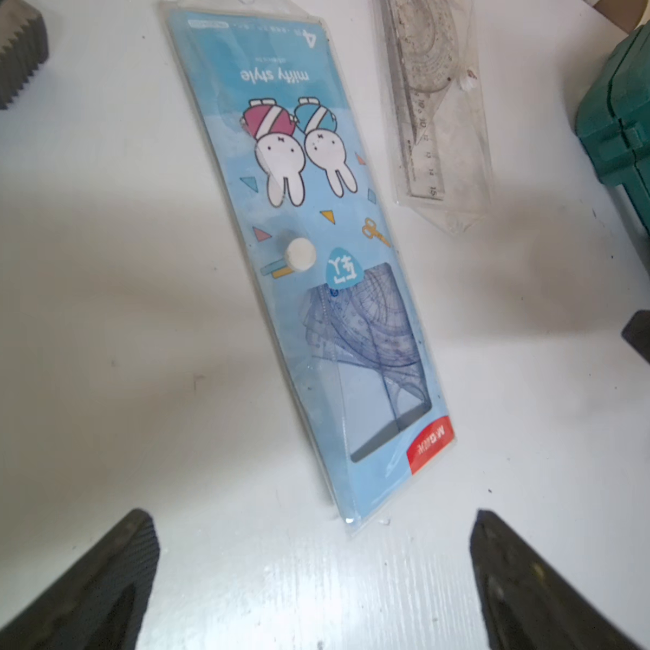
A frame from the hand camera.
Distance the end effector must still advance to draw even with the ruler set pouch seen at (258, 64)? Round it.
The ruler set pouch seen at (258, 64): 0.14 meters.
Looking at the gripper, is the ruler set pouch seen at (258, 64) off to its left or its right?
Left, judging by the image.
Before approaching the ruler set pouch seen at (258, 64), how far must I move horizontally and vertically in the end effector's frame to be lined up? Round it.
You'd move 0.03 meters to the left and 0.11 meters up.
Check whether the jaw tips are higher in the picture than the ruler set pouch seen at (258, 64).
No.
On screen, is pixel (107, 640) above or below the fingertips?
Pixel (107, 640) appears below the fingertips in the 2D image.
